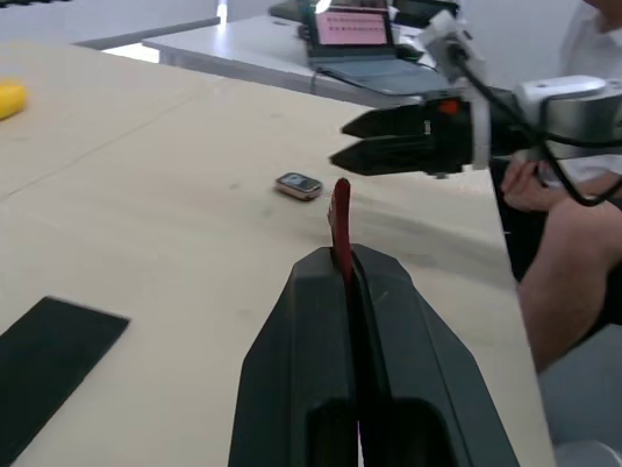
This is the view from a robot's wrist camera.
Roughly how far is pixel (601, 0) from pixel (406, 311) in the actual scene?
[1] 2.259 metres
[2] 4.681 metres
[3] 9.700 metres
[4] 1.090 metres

4

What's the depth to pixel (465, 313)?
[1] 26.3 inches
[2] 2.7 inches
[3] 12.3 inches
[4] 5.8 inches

3

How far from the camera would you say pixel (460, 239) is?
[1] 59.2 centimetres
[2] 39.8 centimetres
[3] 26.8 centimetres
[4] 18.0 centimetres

2

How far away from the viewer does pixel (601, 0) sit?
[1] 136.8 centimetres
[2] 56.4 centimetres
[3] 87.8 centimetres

3

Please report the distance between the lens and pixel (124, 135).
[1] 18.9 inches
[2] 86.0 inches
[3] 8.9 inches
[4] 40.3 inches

1

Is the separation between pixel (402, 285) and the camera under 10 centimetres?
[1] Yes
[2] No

1

